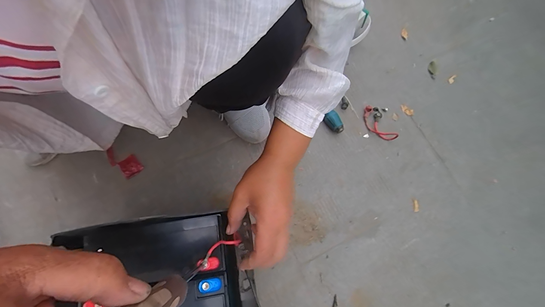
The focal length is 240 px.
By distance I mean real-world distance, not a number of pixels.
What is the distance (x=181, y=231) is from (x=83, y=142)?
21.0 centimetres

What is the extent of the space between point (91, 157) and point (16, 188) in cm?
16.2

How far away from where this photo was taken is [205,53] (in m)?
0.16

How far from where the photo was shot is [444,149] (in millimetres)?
629

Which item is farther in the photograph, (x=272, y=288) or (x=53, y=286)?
(x=272, y=288)

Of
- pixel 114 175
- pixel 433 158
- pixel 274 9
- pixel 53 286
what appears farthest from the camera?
pixel 433 158

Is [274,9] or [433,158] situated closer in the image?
[274,9]

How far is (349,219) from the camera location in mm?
532

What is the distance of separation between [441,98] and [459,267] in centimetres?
46.6

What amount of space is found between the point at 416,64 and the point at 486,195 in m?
0.44

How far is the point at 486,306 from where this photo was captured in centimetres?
47.9

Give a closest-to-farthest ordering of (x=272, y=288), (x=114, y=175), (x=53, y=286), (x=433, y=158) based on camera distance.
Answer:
(x=53, y=286) < (x=272, y=288) < (x=114, y=175) < (x=433, y=158)

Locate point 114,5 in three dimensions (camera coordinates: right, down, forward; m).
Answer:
(-0.098, -0.092, 0.150)

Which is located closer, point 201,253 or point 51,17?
point 51,17

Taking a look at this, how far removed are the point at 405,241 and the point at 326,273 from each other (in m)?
0.18

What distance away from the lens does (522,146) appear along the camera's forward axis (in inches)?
25.07

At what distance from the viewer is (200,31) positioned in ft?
0.52

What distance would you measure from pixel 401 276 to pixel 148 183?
22.76 inches

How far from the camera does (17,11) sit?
0.523ft

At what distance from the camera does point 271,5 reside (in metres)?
0.15

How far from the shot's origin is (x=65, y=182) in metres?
0.54

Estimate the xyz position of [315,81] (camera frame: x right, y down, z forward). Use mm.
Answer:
(53, -89, 297)

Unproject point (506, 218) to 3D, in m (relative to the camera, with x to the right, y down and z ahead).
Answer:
(0.523, 0.146, 0.539)
